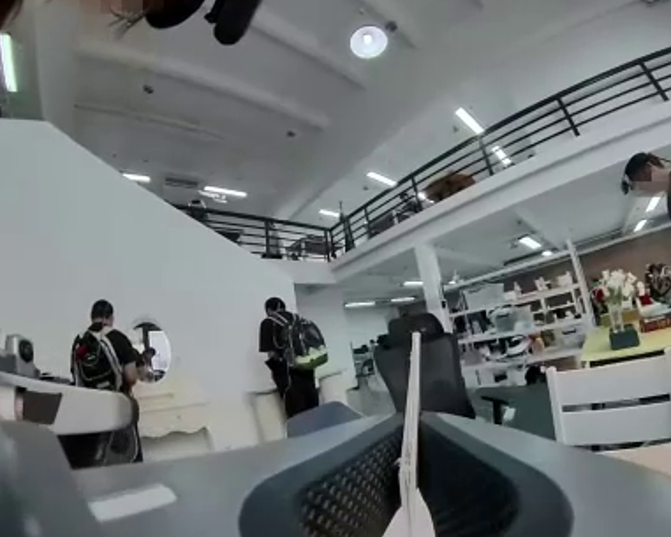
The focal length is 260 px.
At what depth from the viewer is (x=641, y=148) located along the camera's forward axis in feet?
4.969

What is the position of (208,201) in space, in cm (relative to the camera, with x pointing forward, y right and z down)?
(784.8, -375.7, -193.3)

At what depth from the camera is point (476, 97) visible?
4251mm

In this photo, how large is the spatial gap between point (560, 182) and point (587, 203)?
5.063ft

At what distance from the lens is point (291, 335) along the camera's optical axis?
234.6cm

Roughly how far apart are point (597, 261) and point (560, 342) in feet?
14.607

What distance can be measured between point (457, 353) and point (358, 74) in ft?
18.310

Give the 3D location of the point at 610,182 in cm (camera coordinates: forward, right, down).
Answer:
(230.8, 364.1, -131.9)

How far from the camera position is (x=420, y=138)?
18.400 feet

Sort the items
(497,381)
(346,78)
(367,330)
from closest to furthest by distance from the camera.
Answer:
(497,381)
(346,78)
(367,330)

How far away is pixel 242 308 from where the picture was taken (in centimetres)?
305.4

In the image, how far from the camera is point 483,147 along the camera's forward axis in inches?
130.41

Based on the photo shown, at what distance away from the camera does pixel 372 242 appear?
4.721m

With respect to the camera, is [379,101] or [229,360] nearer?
[229,360]

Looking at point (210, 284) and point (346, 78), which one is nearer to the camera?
point (210, 284)

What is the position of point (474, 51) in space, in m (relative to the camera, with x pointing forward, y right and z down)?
(3.474, 2.103, -3.857)

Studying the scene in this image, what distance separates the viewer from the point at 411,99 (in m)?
4.626

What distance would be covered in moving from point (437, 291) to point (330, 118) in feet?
15.471

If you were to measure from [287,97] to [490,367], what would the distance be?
6269 mm

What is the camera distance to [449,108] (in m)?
4.636

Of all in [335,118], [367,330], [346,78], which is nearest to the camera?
[346,78]

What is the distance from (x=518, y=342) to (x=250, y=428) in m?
3.396
